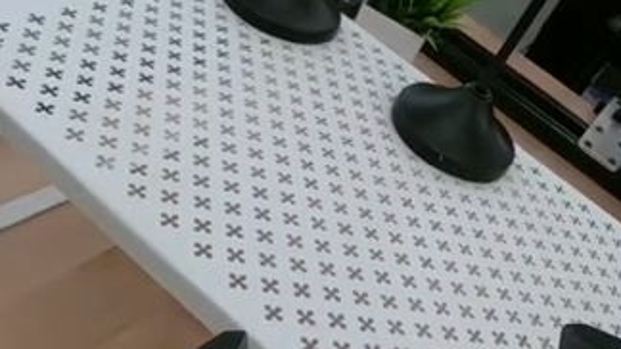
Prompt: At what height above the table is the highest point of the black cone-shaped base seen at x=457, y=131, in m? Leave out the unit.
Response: 0.160

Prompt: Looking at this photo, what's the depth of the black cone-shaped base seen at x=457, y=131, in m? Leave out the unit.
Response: 0.300

